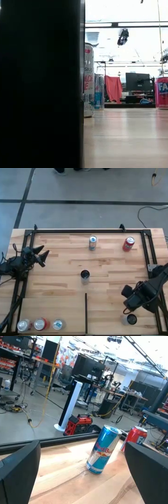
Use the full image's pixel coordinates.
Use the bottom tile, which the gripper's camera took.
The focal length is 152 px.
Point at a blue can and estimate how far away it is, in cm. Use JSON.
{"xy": [102, 449], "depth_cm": 39.2}
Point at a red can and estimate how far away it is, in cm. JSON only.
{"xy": [134, 437], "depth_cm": 57.9}
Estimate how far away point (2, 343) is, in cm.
290.7
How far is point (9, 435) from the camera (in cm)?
191.7
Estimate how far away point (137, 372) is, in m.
4.726
